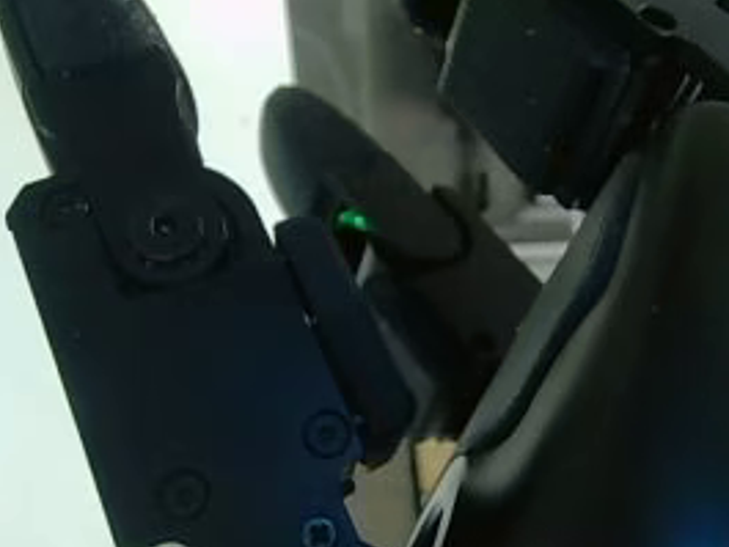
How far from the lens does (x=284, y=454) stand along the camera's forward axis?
7.2 centimetres

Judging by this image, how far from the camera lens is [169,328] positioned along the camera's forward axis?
0.249 ft

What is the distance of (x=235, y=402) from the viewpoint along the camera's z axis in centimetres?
7.4

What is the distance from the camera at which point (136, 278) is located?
76 mm

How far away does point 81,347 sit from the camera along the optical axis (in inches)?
2.97

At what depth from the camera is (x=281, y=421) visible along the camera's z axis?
73 mm
